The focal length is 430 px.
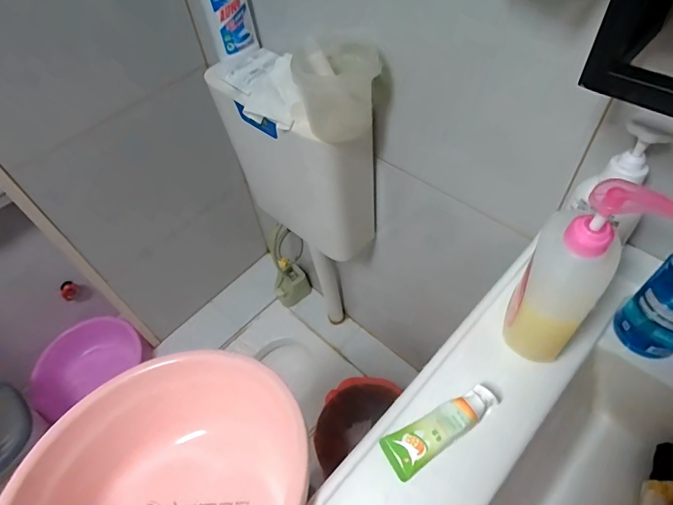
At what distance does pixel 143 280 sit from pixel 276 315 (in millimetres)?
475

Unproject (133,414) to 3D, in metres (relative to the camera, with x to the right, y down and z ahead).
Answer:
(-0.265, 0.211, 0.564)

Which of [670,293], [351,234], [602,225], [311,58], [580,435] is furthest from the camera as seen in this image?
[351,234]

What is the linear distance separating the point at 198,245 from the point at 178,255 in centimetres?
7.9

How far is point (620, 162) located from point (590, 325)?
7.54 inches

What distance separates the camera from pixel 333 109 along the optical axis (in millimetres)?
651

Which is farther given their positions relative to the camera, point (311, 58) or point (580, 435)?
point (311, 58)

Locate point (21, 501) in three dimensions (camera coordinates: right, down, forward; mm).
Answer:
(-353, 279, 486)

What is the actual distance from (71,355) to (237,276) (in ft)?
1.998

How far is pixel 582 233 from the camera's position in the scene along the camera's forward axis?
14.38 inches

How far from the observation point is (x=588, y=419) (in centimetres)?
55.2

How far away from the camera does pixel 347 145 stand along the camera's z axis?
69.7 centimetres

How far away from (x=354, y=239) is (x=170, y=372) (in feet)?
1.630

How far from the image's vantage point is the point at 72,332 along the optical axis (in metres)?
1.451

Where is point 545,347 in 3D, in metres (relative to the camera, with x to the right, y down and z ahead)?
(0.211, 0.096, 0.436)

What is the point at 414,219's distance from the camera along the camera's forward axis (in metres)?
1.508

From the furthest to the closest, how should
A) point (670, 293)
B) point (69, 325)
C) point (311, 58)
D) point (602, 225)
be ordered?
1. point (69, 325)
2. point (311, 58)
3. point (670, 293)
4. point (602, 225)

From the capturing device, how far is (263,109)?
0.734 meters

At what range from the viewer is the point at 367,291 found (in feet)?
4.909

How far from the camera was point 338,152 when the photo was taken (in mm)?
713

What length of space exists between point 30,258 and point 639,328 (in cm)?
142.9

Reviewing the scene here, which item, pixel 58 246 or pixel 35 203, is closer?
pixel 35 203
